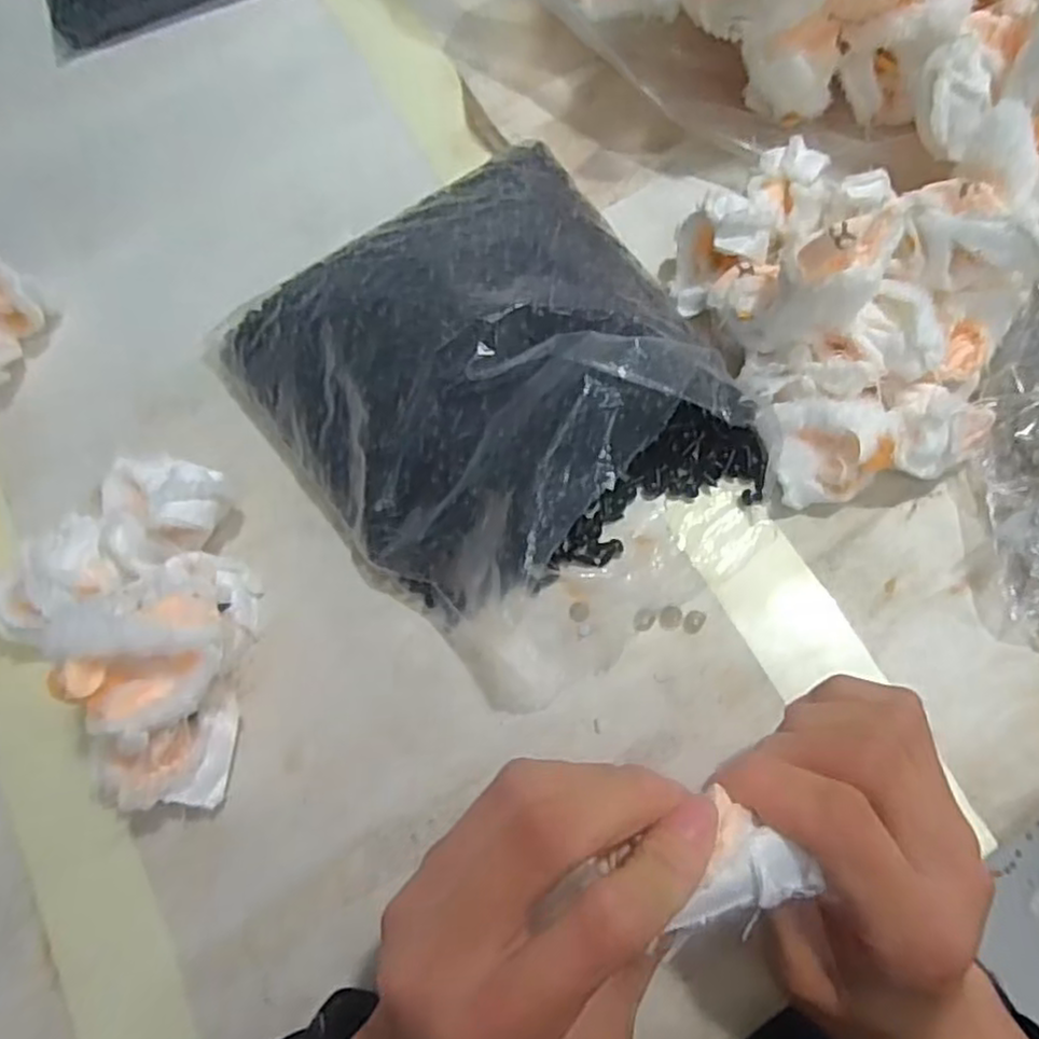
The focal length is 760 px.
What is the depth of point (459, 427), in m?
0.319
